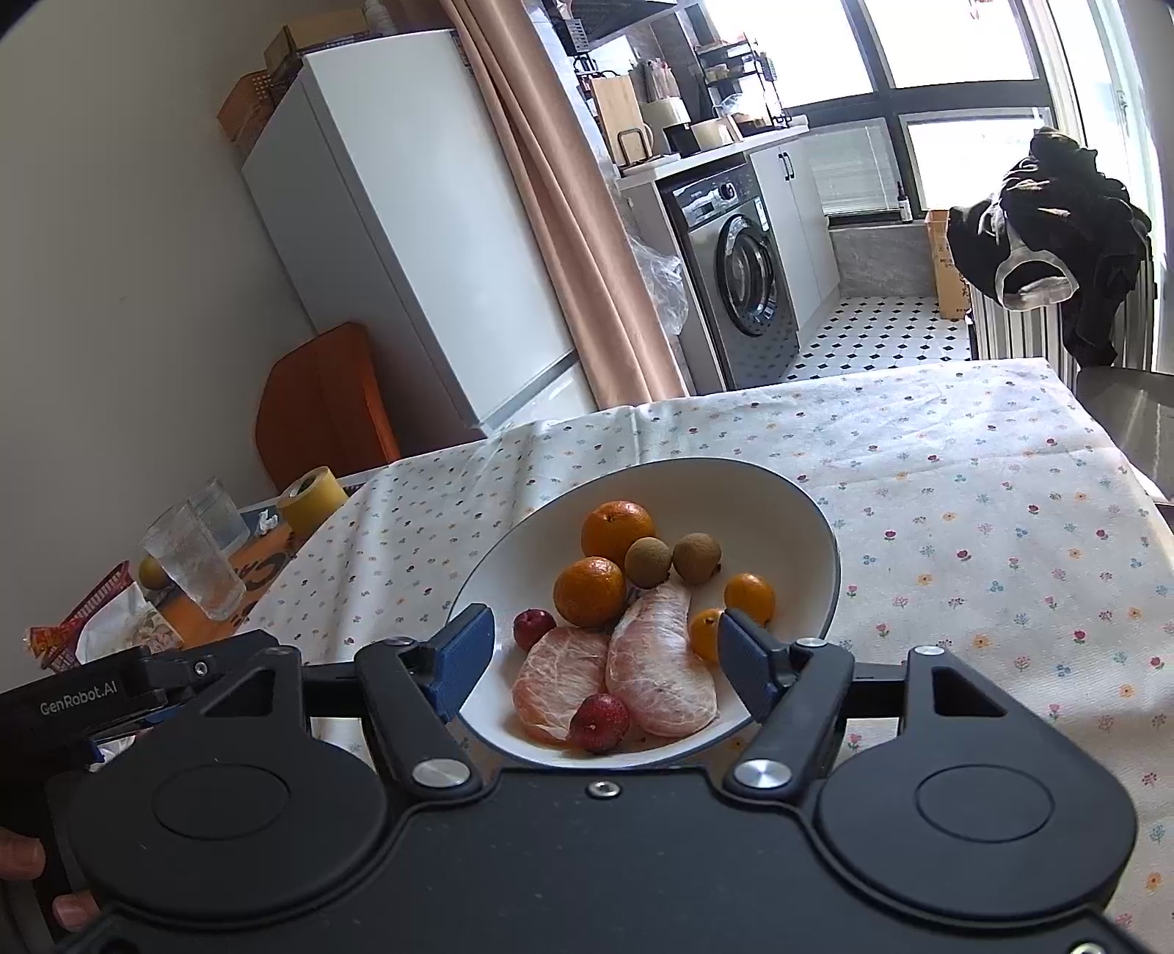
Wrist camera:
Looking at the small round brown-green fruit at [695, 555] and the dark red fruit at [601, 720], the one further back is the small round brown-green fruit.
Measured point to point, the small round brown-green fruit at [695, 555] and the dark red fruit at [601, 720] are 0.11m apart.
